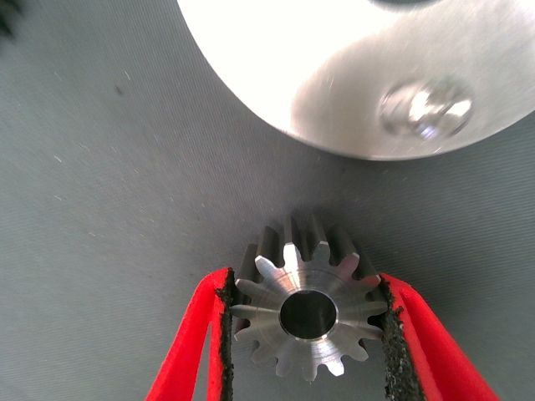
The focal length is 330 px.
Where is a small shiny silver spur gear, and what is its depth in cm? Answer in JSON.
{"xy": [308, 310], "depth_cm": 8.6}
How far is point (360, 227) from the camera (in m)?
0.116
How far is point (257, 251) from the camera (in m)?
0.089
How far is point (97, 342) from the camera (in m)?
0.133
